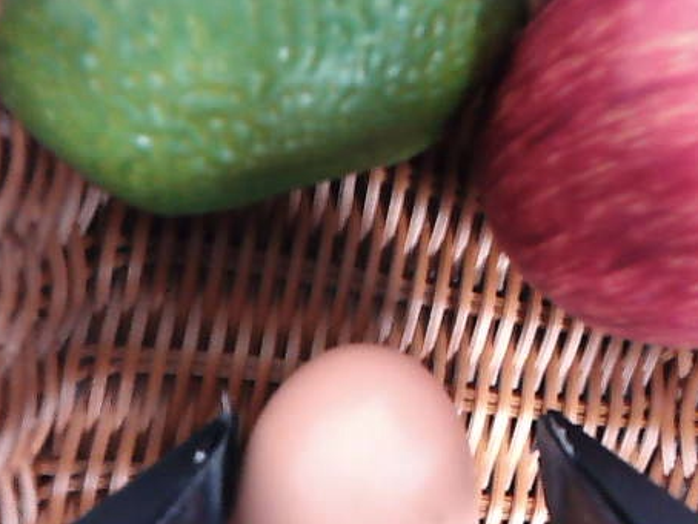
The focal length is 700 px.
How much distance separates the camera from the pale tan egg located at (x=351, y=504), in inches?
Approx. 4.3 in.
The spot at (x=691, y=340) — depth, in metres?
Approx. 0.104 m.
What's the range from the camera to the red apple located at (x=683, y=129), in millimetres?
Approx. 84 mm.
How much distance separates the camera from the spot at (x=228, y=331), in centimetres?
Approx. 14.7 cm.
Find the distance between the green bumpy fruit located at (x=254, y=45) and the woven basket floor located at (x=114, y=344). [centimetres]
Approx. 7.6 cm.
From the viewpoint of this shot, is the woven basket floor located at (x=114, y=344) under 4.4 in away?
No.
